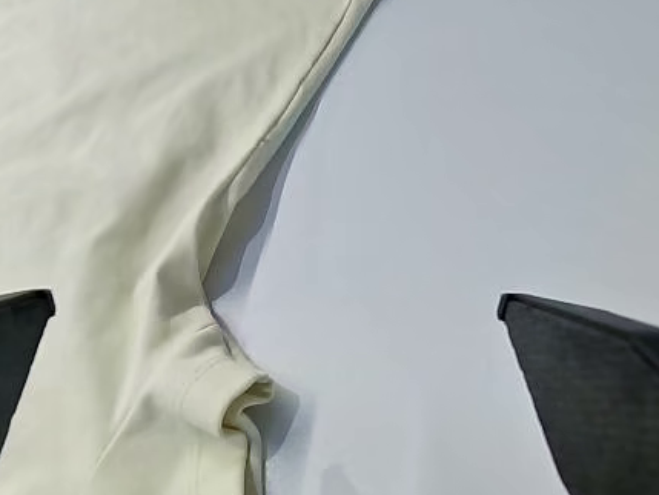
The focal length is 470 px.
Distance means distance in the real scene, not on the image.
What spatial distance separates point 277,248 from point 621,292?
4.95 inches

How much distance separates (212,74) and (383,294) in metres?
0.17

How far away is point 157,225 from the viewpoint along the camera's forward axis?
21.2cm

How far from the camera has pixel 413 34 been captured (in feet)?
0.85

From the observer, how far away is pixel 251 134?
236 mm

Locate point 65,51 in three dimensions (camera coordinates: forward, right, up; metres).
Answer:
(0.302, -0.176, 0.130)

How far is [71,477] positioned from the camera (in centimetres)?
15.5

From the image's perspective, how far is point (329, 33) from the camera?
26.9 cm

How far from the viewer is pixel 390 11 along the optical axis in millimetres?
271

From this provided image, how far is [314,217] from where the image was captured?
0.21 m

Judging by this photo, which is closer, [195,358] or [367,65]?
[195,358]

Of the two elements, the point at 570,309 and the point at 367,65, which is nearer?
the point at 570,309

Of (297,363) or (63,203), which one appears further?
(63,203)

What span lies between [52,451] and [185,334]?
64 mm

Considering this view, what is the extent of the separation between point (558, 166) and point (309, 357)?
12.7cm

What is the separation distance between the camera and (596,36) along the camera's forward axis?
237 mm

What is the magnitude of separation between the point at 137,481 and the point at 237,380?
50 mm

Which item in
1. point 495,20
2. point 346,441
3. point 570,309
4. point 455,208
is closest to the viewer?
point 570,309

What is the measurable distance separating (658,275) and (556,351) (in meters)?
0.11

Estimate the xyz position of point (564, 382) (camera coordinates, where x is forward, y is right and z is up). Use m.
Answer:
(0.081, 0.039, -0.023)

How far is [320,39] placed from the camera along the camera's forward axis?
10.51 inches

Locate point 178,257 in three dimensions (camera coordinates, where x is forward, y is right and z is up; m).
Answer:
(0.196, -0.065, -0.004)

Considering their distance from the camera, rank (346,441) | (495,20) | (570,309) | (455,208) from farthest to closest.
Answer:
(495,20)
(455,208)
(346,441)
(570,309)
